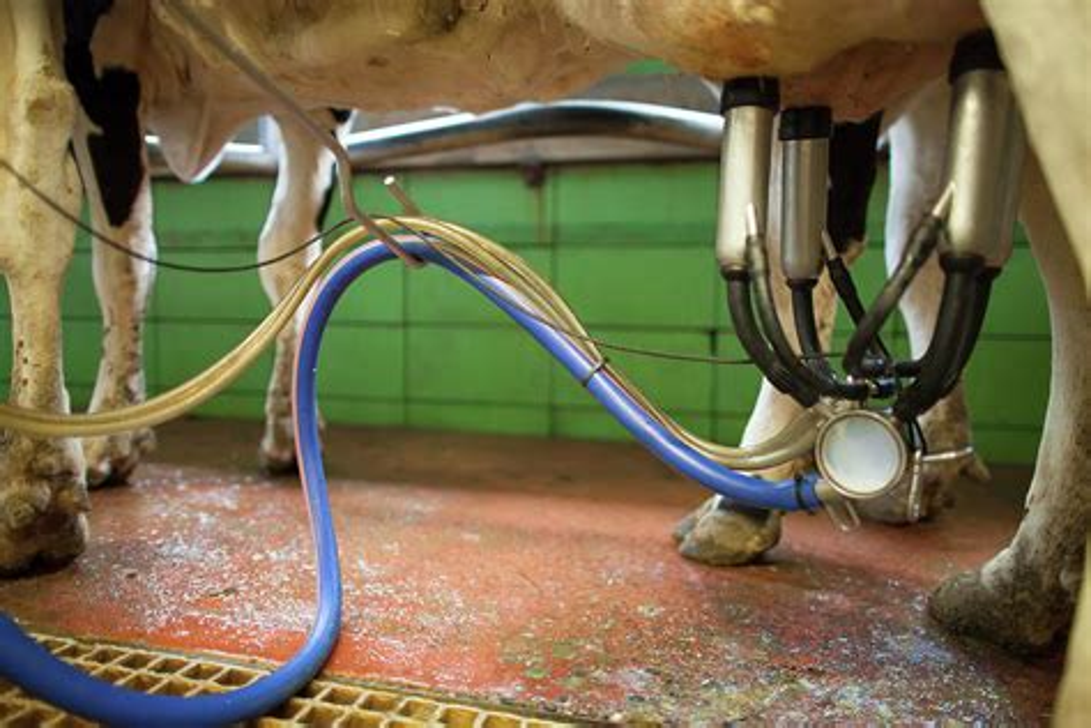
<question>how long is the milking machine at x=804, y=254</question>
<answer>39.0 cm</answer>
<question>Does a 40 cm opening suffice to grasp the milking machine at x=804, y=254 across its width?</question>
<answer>yes</answer>
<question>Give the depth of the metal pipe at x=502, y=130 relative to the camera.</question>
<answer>179.5 cm</answer>
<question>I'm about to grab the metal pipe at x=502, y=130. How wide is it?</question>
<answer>5.0 cm</answer>
